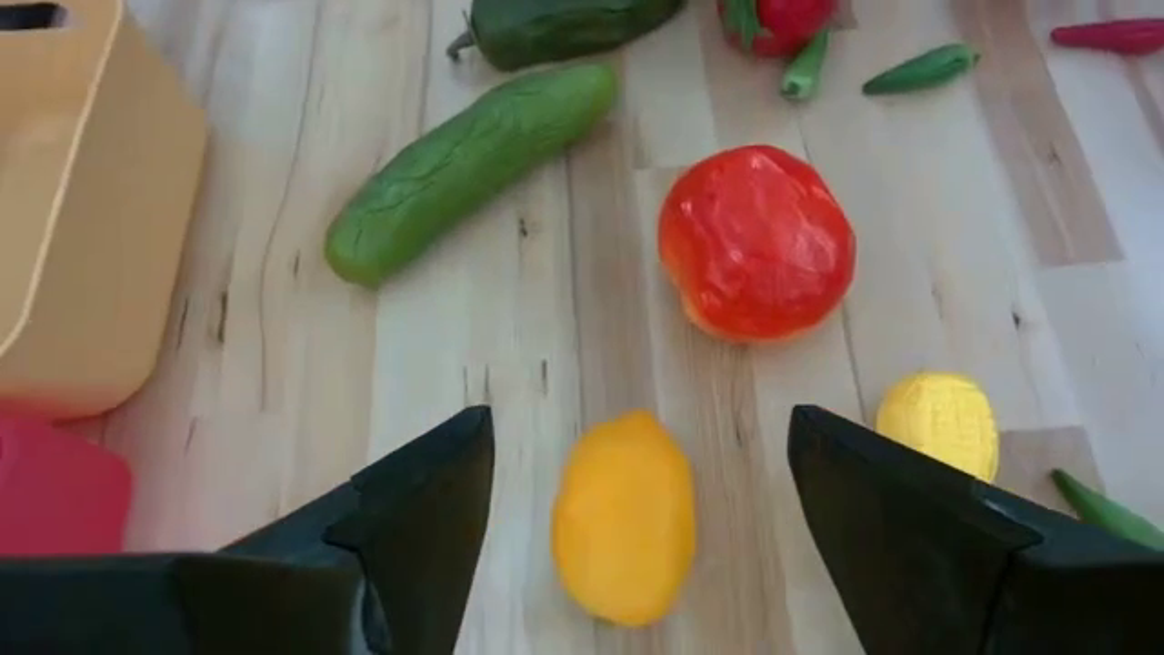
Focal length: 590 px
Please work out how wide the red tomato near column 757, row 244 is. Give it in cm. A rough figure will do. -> About 7 centimetres, judging by the image.
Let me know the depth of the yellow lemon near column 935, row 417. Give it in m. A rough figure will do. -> 0.22 metres, roughly.
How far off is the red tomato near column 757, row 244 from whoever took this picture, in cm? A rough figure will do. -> About 22 centimetres from the camera.
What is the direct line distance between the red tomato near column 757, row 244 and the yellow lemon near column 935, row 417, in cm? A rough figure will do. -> 9 centimetres
